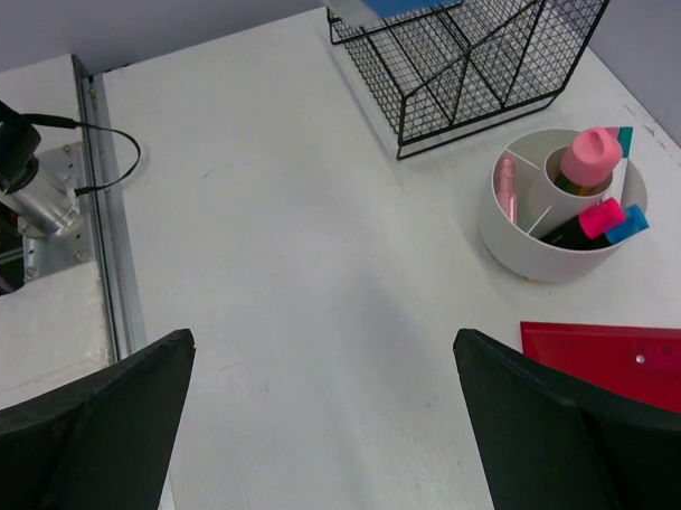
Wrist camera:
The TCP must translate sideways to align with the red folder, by 31.0 cm to the right.
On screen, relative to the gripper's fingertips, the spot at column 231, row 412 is lower.
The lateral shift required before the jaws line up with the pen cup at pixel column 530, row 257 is 20.5 cm to the right.
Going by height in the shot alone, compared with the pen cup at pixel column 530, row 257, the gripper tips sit lower.
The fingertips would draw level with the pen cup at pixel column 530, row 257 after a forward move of 21.7 cm.
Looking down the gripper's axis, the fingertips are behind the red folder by 14.0 cm.
